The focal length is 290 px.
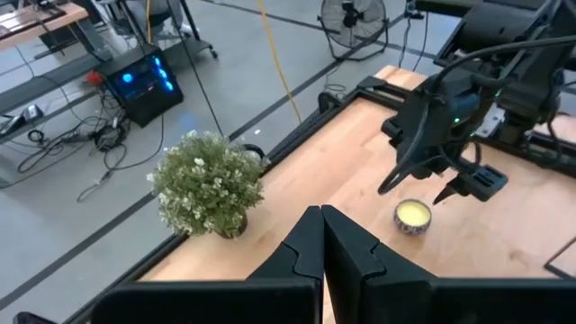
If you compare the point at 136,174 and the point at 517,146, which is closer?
the point at 517,146

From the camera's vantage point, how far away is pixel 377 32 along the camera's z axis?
2461 mm

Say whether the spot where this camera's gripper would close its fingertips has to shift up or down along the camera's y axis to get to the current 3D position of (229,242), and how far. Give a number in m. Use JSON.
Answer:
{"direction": "down", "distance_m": 0.132}

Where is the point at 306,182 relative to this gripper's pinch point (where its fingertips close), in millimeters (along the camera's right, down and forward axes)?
(25, 19, 527)

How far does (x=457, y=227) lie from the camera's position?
0.514 meters

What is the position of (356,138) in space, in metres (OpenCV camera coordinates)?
(0.160, -0.064, 0.703)

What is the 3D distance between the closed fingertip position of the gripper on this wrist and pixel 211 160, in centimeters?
35.9

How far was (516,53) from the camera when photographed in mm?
293

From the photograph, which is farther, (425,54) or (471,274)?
(425,54)

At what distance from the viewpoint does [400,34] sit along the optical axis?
2.735 metres

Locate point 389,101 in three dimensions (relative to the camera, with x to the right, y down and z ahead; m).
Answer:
(0.256, -0.165, 0.754)

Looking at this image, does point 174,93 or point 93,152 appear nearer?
point 93,152

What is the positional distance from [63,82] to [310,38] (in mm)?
2175

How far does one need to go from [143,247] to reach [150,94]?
1.286 m

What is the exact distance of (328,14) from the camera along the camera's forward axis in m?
2.473

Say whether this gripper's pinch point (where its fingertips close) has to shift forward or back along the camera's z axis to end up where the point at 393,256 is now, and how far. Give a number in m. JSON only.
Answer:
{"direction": "back", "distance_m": 0.043}

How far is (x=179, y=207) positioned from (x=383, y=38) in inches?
109.39

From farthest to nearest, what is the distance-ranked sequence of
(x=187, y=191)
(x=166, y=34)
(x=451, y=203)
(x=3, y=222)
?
(x=166, y=34) > (x=3, y=222) > (x=451, y=203) > (x=187, y=191)

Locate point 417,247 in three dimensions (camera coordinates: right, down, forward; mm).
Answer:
(219, 142, 502)

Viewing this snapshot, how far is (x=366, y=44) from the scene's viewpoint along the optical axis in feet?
8.466

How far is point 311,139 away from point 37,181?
229.4 centimetres

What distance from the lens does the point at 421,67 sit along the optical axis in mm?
2370

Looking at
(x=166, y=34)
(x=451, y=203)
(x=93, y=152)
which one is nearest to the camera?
(x=451, y=203)

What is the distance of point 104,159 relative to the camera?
6.890 ft

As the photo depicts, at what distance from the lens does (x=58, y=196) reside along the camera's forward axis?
1.920 meters

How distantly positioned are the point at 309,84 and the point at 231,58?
38.82 inches

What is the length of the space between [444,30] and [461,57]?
2928 millimetres
